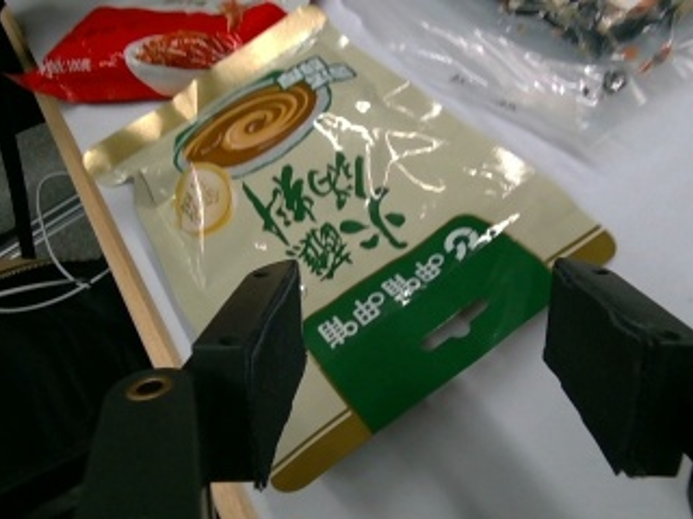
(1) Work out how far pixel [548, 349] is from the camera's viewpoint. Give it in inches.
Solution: approx. 4 in
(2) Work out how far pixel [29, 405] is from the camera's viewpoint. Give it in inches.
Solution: approx. 8 in
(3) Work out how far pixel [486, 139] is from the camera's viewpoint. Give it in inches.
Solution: approx. 7 in
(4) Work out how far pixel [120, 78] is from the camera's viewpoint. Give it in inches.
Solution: approx. 10 in
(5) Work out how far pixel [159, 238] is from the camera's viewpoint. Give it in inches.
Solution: approx. 8 in
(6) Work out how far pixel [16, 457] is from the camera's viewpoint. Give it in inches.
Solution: approx. 7 in
